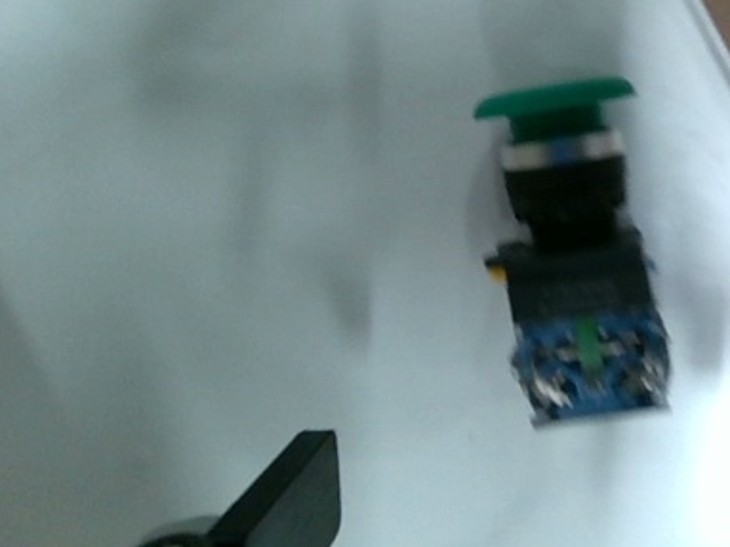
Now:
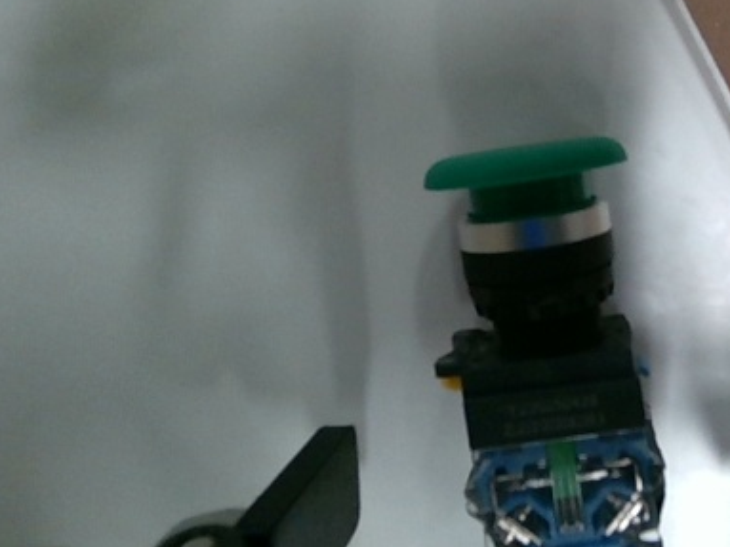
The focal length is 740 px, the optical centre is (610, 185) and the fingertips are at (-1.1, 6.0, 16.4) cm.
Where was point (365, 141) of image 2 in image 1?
[421, 90]
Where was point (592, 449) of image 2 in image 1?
[610, 324]
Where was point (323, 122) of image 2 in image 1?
[387, 76]
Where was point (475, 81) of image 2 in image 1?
[511, 36]
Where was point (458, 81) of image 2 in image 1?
[497, 36]
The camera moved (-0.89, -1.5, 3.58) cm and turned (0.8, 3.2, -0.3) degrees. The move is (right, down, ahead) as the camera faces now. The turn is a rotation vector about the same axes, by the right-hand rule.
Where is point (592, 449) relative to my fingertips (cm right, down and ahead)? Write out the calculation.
Match in image 1: (610, 324)
Lens distortion: small
Without the rotation = (610, 324) rotated by (-0.8, -3.2, 0.3) degrees = (568, 335)
Disparity in y = 335 − 449 = -114 px
Pixels from centre = 335 − 185 = 150 px
Depth = (focal length × move down − pixels from centre × move ahead) / disparity = (740 × (-1.5) − 150 × 3.58) / (-114) = (-1110 − 537) / (-114) = -1647 / (-114) = 14.4 cm
Right of the camera = (x − centre x) × depth / focal length = (592 − 610) × 14.4 / 740 = -0.4 cm
Down from the camera = (y − centre y) × depth / focal length = (449 − 185) × 14.4 / 740 = 5.1 cm
From the fingertips = (right, down, depth) − fingertips = (-0.4, 5.1, 14.4) − (-1.1, 6.0, 16.4) = (0.7, -0.9, -2.0) cm
Between the fingers? yes
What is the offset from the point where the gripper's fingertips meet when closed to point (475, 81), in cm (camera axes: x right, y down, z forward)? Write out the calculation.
Match in image 1: (511, 36)
Lens distortion: small
Without the rotation = (511, 36) rotated by (-0.8, -3.2, 0.3) degrees = (470, 45)
Disparity in y = 45 − 81 = -36 px
Pixels from centre = 45 − 185 = -140 px
Depth = (focal length × move down − pixels from centre × move ahead) / disparity = (740 × (-1.5) − (-140) × 3.58) / (-36) = (-1110 − (-501.2)) / (-36) = -608.8 / (-36) = 16.9 cm
Right of the camera = (x − centre x) × depth / focal length = (475 − 610) × 16.9 / 740 = -3.1 cm
Down from the camera = (y − centre y) × depth / focal length = (81 − 185) × 16.9 / 740 = -2.4 cm
From the fingertips = (right, down, depth) − fingertips = (-3.1, -2.4, 16.9) − (-1.1, 6.0, 16.4) = (-2.0, -8.4, 0.5) cm
Between the fingers? no
